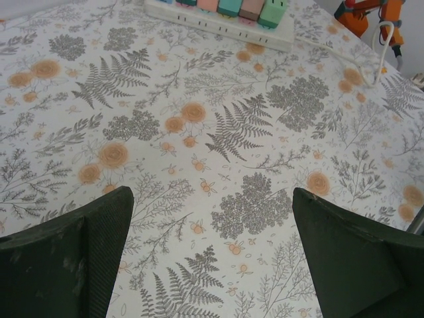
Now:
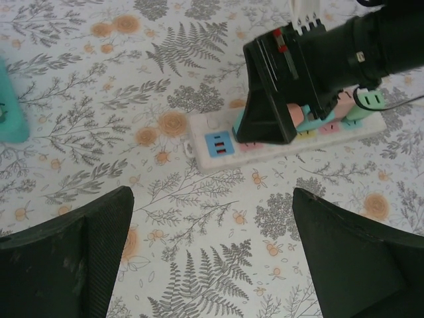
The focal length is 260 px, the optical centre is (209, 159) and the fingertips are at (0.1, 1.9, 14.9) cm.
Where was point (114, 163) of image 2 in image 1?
[62, 208]
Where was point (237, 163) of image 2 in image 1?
[184, 177]
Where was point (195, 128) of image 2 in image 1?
[136, 154]
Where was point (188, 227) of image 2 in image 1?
[150, 250]
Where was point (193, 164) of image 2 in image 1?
[142, 189]
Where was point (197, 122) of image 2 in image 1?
[138, 148]
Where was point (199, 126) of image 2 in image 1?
[140, 151]
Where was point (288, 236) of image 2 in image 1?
[246, 232]
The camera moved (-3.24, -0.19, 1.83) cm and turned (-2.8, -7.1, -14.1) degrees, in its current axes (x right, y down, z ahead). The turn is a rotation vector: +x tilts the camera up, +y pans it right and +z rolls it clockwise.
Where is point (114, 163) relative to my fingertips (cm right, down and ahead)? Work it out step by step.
Match in image 1: (62, 208)
Lens distortion: small, but the point shifts too little to triangulate reliably
Depth ≈ 34.5 cm
Right of the camera = (x - centre x) × depth / focal length = (114 - 209) × 34.5 / 260 = -12.6 cm
Down from the camera = (y - centre y) × depth / focal length = (163 - 159) × 34.5 / 260 = 0.5 cm
Offset = (right, down, depth) - fingertips = (-12.6, 0.5, 34.5) - (0.1, 1.9, 14.9) = (-12.7, -1.4, 19.6) cm
Would closing now pinch that exact spot? no
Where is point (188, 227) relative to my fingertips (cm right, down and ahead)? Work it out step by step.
Match in image 1: (150, 250)
Lens distortion: small
With the camera's turn undone = (150, 250) rotated by (2.8, 7.1, 14.1) degrees = (165, 222)
Disparity in x = 165 - 188 = -23 px
Pixels from centre = 165 - 209 = -44 px
Depth = (focal length × move right - pixels from centre × move ahead) / disparity = (260 × (-3.24) - (-44) × 1.83) / (-23) = (-842.4 - (-80.52)) / (-23) = -761.88 / (-23) = 33.1 cm
Right of the camera = (x - centre x) × depth / focal length = (188 - 209) × 33.1 / 260 = -2.7 cm
Down from the camera = (y - centre y) × depth / focal length = (227 - 159) × 33.1 / 260 = 8.7 cm
Offset = (right, down, depth) - fingertips = (-2.7, 8.7, 33.1) - (0.1, 1.9, 14.9) = (-2.8, 6.8, 18.2) cm
Would closing now pinch that exact spot? no
